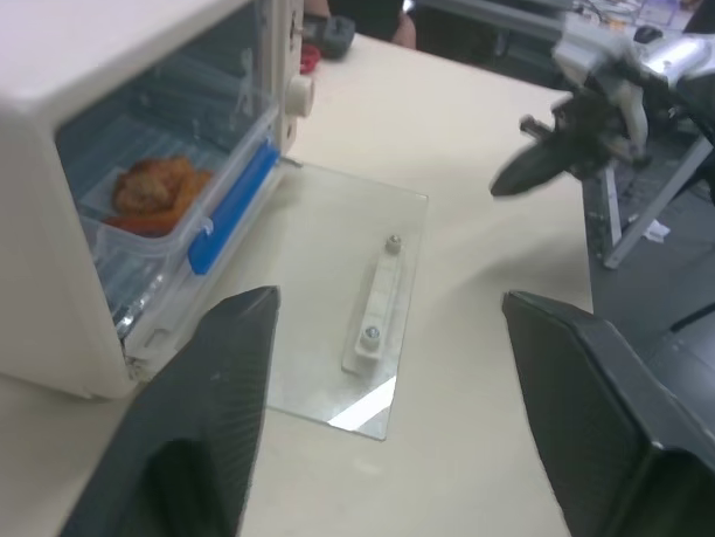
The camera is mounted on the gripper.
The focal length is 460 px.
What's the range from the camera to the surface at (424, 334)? About 31 cm from the camera.
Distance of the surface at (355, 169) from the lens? Roughly 43 cm from the viewpoint.
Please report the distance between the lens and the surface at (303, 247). I'd estimate 35 cm.
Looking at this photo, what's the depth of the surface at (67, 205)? Somewhere near 15 cm.
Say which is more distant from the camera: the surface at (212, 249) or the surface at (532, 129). The surface at (532, 129) is farther.
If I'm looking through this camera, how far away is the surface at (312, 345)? It's 29 cm away.
